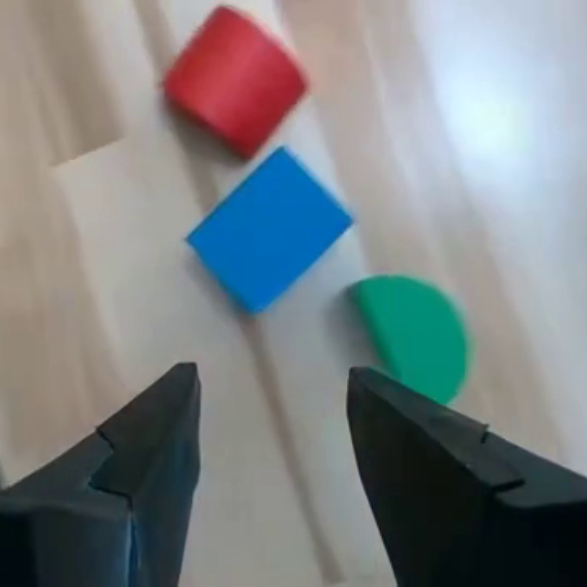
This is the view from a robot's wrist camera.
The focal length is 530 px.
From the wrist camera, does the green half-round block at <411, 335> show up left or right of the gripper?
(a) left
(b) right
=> (b)
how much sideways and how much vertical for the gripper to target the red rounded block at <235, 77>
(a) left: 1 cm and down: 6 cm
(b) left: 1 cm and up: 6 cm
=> (b)
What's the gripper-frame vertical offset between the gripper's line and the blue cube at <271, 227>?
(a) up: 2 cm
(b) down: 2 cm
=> (a)
